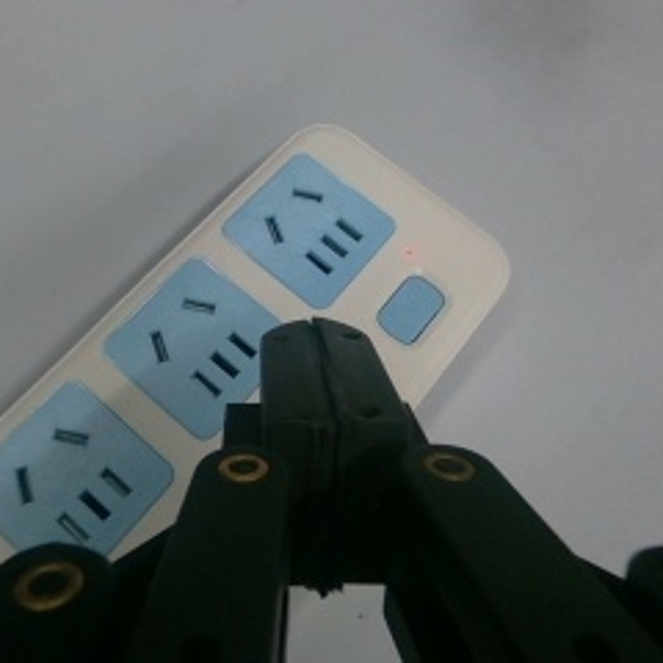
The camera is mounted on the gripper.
**Question:** Ignore everything else; how wide is the small blue switch? Give it in millimetres. Leave out the unit.
**Answer:** 12

**Question:** Quick check: how far is the power strip seen at (x=222, y=374) from the small blue switch seen at (x=412, y=305)? Give it in millimetres. Leave out the unit.
**Answer:** 50

